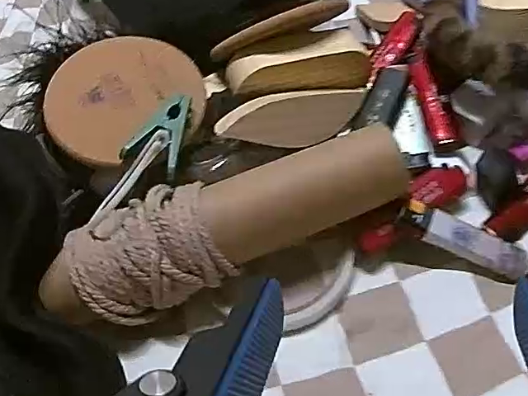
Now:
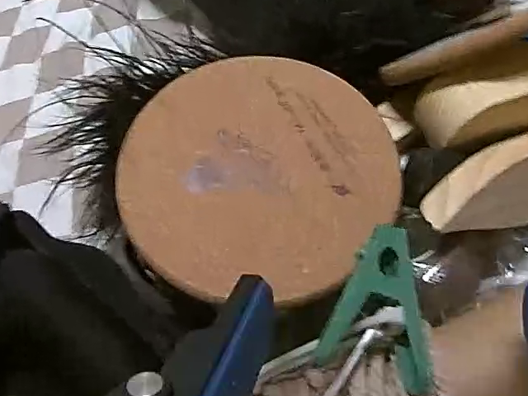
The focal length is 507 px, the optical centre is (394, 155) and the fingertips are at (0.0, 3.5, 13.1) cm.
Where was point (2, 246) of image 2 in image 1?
out of view
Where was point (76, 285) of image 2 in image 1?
[15, 149]
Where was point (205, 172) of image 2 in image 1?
[94, 96]
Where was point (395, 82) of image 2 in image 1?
[218, 58]
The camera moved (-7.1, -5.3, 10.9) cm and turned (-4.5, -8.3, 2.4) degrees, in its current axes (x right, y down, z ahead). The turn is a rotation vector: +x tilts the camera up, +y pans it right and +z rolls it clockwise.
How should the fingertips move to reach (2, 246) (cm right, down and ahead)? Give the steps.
Match in image 1: out of view, so can't triangulate
Estimated depth ≈ 11.8 cm
Right of the camera ≈ -11.9 cm
Down from the camera ≈ 2.8 cm
Offset = (right, down, depth) - fingertips = (-11.9, 2.8, 11.8) - (0.0, 3.5, 13.1) = (-11.9, -0.7, -1.3) cm
Between the fingers? no
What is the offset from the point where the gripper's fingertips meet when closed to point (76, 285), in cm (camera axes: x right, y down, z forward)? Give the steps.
Match in image 1: (15, 149)
Lens distortion: too large to triangulate
Estimated depth ≈ 12.3 cm
Right of the camera ≈ -9.3 cm
Down from the camera ≈ 3.8 cm
Offset = (right, down, depth) - fingertips = (-9.3, 3.8, 12.3) - (0.0, 3.5, 13.1) = (-9.3, 0.3, -0.8) cm
Between the fingers? no
